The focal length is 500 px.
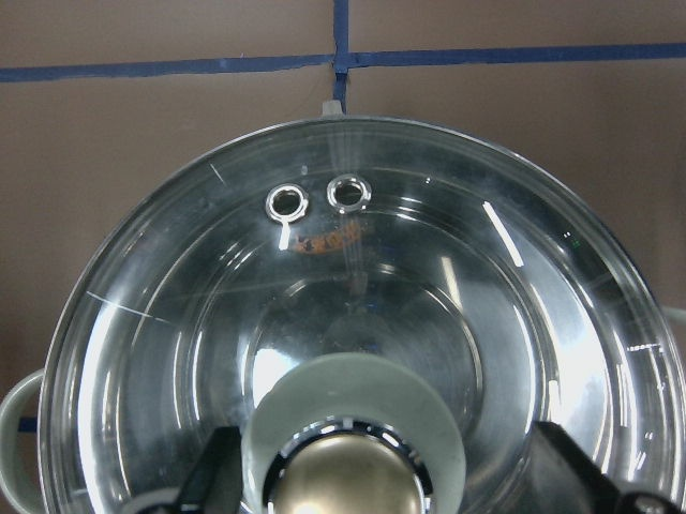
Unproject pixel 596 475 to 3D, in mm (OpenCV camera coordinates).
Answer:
(56, 49, 111)

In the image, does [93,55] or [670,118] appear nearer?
[670,118]

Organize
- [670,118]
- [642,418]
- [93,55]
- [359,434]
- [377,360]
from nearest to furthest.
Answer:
1. [359,434]
2. [377,360]
3. [642,418]
4. [670,118]
5. [93,55]

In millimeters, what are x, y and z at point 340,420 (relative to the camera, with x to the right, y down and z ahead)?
(-1, 43, 131)

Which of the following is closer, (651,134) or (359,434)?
(359,434)

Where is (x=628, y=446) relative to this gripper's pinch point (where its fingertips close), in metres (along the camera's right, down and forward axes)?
(0.095, 0.014, 0.027)

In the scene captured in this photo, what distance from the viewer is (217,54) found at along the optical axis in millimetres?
332

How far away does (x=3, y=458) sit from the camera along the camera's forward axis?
0.677 feet

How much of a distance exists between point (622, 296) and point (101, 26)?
353 mm

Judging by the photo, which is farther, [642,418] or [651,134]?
[651,134]

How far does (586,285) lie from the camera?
0.188 meters

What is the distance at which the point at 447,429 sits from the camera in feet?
0.495

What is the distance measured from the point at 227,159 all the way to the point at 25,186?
0.228 m

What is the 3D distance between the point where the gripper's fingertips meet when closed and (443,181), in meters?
0.097

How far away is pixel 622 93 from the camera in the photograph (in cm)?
31.8

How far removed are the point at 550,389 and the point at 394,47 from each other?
0.763 ft

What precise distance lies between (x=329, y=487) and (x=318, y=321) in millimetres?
100

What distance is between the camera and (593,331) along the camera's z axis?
0.626ft

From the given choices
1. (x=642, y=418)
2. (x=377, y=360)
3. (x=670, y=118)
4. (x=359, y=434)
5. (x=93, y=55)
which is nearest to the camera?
(x=359, y=434)

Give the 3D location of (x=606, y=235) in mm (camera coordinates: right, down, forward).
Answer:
(93, -8, 179)

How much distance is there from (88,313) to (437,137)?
0.146 meters

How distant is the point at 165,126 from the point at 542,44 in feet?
0.830

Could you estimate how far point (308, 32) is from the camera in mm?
330

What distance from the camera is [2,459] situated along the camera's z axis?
0.206 metres

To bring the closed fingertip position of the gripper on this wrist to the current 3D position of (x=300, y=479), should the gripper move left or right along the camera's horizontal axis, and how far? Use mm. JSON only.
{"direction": "left", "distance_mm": 23}

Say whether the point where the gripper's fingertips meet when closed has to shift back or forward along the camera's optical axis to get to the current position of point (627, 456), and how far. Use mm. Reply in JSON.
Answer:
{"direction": "forward", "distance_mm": 27}

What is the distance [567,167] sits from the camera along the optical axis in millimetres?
319
